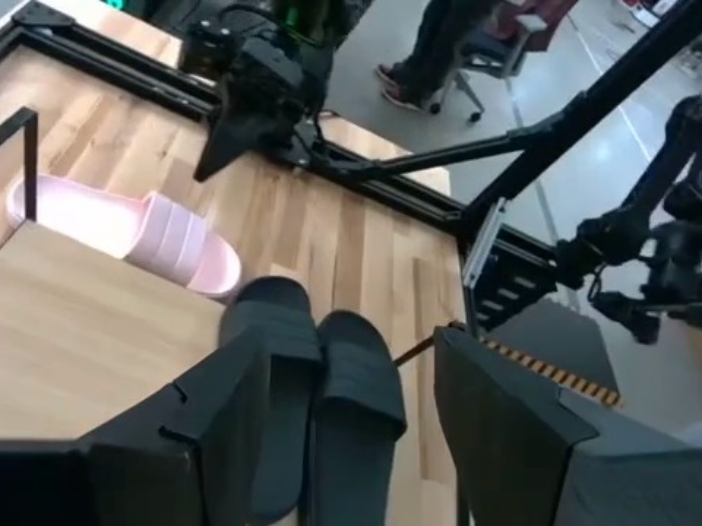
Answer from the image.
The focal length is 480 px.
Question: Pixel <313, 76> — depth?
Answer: about 451 millimetres

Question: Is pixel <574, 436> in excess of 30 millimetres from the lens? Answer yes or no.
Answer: yes

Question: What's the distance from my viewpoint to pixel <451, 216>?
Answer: about 851 millimetres

